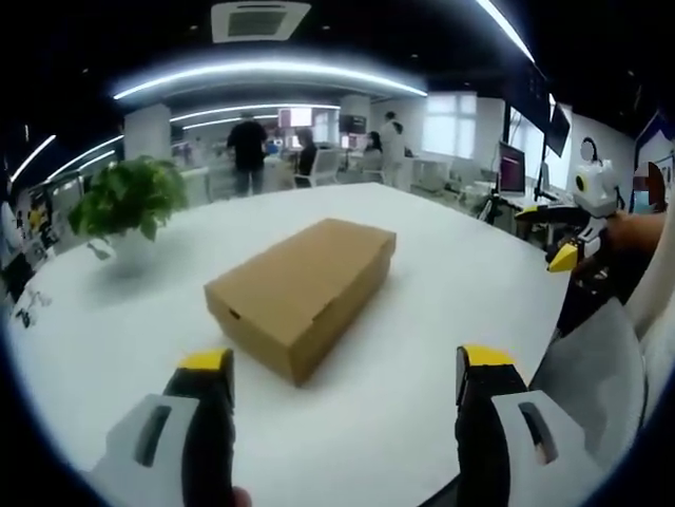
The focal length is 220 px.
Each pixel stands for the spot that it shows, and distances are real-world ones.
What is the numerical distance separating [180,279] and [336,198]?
729mm

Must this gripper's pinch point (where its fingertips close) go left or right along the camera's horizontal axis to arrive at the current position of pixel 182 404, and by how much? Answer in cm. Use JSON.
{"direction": "left", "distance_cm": 5.2}

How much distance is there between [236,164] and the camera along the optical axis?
2.457 meters

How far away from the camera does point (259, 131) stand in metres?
2.352

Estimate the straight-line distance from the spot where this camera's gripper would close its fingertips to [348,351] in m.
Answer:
0.178

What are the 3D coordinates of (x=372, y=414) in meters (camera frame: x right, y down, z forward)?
(0.030, 0.179, 0.197)

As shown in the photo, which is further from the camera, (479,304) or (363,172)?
(363,172)

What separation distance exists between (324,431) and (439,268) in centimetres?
40.6

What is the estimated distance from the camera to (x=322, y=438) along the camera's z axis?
0.556ft

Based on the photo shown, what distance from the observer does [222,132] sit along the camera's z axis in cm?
431.4

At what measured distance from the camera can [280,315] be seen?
21.5 cm

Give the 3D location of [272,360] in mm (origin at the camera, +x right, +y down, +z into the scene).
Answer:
(-82, 122, 220)

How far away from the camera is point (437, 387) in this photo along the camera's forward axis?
0.223 m

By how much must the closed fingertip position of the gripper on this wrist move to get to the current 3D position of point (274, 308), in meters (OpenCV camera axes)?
(-0.072, 0.010, 0.098)

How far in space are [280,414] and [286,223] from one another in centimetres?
57.6

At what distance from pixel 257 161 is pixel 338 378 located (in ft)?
9.527

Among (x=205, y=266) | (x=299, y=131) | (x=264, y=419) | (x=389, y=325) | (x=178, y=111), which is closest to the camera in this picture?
(x=264, y=419)

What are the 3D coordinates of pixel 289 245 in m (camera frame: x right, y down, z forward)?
(-0.090, -0.010, 0.350)

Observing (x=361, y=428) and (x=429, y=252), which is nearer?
(x=361, y=428)

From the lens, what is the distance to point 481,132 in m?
3.713

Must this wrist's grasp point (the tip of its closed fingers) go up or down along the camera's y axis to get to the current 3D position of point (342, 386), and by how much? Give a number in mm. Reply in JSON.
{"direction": "down", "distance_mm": 109}

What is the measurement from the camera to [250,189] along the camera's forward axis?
2.709 metres

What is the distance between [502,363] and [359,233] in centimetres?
33.9

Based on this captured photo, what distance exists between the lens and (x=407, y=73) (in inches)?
145.82

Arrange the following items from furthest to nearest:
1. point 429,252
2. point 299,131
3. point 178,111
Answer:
point 178,111, point 299,131, point 429,252

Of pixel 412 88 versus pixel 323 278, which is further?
pixel 412 88

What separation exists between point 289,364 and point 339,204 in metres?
0.751
